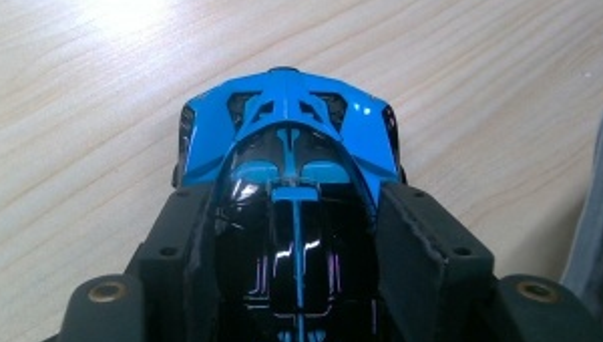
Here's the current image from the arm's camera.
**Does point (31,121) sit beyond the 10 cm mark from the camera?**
Yes

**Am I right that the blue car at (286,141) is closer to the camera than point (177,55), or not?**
Yes

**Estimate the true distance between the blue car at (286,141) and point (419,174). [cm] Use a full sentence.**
From the blue car at (286,141) to point (419,174) it is 6.2 cm.

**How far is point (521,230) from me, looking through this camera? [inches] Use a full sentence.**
The z-distance from the camera to point (521,230) is 6.0 in.

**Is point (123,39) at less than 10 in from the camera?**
Yes

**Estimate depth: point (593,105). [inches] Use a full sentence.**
From the lens, point (593,105) is about 7.3 in away.

